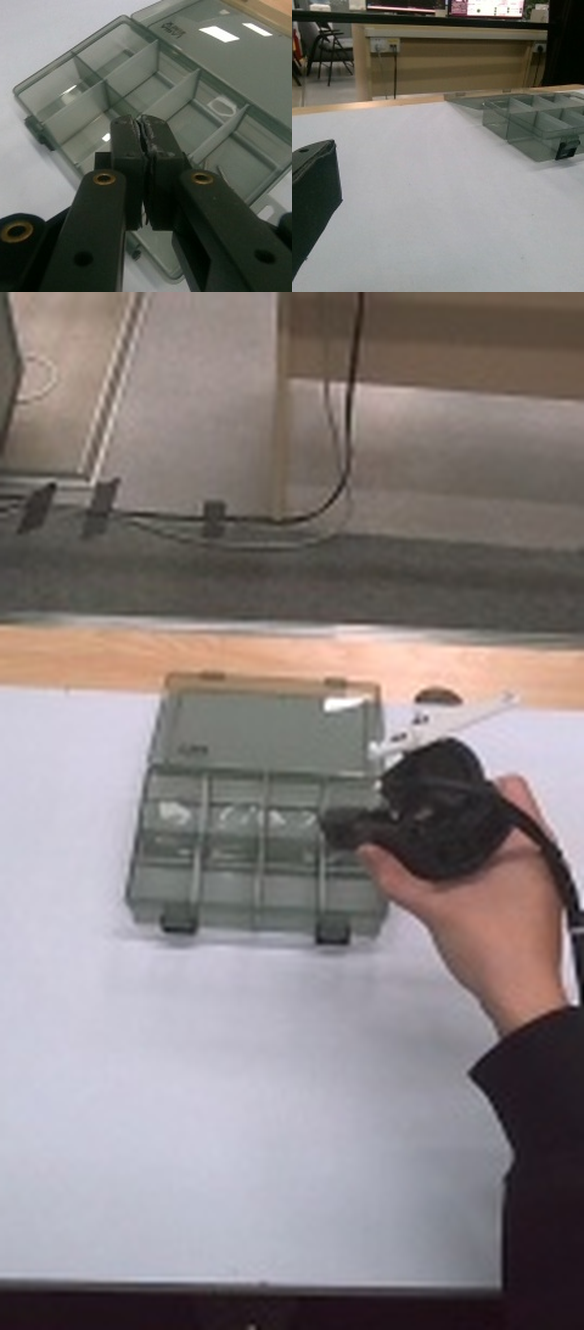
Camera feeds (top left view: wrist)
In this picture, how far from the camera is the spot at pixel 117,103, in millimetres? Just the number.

235

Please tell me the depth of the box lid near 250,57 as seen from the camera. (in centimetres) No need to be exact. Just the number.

27

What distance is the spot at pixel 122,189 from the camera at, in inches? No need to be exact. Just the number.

3

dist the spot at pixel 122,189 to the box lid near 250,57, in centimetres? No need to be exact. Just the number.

25

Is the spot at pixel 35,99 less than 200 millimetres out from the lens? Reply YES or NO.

NO.

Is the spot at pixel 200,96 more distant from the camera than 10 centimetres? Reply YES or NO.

YES.

